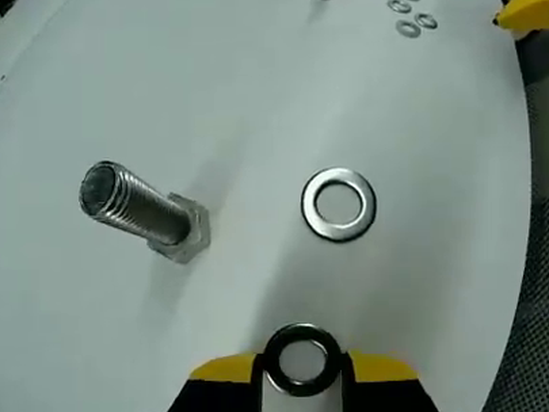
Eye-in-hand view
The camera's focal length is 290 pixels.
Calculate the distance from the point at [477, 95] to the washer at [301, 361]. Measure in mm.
194 mm
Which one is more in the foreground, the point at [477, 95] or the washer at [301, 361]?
The washer at [301, 361]
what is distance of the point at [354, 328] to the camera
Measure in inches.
4.7 in
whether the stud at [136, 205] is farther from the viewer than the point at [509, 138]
No
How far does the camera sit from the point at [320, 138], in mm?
147 mm
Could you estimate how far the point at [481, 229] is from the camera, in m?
0.123 m
